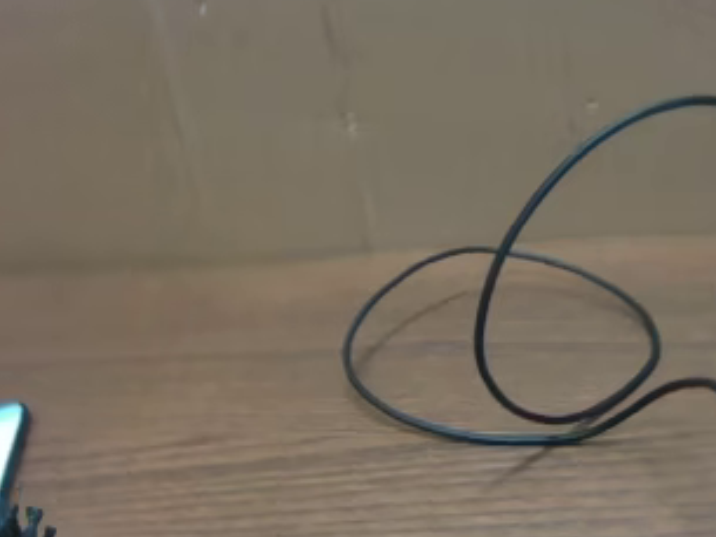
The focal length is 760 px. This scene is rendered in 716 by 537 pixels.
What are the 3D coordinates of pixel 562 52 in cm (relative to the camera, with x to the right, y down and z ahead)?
(15.2, -16.0, 55.2)

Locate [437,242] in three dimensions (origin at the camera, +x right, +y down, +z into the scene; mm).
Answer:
(69, -22, 644)

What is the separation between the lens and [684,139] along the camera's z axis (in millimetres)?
555

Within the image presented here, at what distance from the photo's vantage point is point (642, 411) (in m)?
0.397

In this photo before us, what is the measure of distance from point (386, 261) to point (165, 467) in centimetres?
26.9

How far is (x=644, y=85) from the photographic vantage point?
546 mm

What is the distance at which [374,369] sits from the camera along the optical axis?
19.24 inches

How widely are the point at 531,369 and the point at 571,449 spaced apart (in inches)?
3.13

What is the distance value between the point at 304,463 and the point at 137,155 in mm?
374

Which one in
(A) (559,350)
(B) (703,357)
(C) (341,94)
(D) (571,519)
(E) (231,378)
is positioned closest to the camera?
(D) (571,519)

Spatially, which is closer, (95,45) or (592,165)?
(592,165)

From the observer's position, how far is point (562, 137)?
0.579 m

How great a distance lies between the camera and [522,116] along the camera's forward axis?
1.902 ft

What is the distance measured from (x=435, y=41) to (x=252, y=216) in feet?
0.733

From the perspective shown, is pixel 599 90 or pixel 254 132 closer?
pixel 599 90

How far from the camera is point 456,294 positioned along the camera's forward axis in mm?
560

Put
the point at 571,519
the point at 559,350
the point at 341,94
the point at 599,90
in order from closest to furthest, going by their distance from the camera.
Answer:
the point at 571,519 < the point at 559,350 < the point at 599,90 < the point at 341,94

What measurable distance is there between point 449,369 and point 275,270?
23.6 cm

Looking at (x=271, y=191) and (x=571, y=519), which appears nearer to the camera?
(x=571, y=519)

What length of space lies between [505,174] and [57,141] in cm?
39.7

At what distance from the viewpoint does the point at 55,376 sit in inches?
21.99

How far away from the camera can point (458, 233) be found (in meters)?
0.635

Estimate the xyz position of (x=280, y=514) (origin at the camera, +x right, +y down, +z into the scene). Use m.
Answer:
(-0.037, 0.122, 0.381)
